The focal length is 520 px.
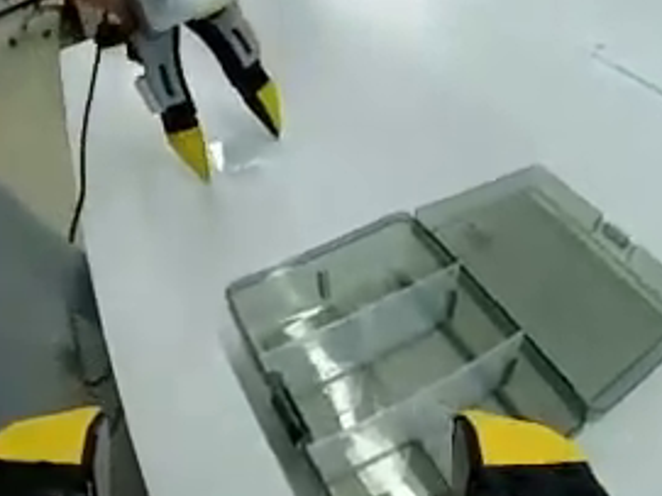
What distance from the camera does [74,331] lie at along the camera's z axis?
1.070 feet

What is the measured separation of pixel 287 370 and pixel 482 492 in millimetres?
180

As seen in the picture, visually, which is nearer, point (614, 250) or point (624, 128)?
point (614, 250)

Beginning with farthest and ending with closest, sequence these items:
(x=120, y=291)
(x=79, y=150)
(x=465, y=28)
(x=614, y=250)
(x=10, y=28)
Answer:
(x=10, y=28), (x=465, y=28), (x=79, y=150), (x=120, y=291), (x=614, y=250)

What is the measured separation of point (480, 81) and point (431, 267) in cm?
27.9

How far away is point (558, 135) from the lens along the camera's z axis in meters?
0.423

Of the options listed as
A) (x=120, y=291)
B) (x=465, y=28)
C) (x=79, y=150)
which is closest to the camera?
(x=120, y=291)

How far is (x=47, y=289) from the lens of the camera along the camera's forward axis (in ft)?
1.056

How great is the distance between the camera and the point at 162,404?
0.277m

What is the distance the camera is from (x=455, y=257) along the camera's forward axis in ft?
0.917

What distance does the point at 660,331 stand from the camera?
0.842ft

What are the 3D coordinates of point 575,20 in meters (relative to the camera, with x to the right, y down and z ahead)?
(0.344, -0.295, 0.599)

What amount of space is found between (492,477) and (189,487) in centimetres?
20.4

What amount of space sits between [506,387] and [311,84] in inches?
14.60

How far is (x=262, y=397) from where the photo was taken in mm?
279

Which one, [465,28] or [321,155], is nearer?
[321,155]

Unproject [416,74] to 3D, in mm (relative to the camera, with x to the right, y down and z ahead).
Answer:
(93, -180, 517)

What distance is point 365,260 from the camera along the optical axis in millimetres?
310

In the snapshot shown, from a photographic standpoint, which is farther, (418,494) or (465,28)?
(465,28)

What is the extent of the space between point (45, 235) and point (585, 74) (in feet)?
1.795

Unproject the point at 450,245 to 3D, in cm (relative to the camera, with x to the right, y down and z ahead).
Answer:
(7.3, -0.1, 30.8)

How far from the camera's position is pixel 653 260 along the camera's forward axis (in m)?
0.282

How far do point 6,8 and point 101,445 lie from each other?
455.0cm
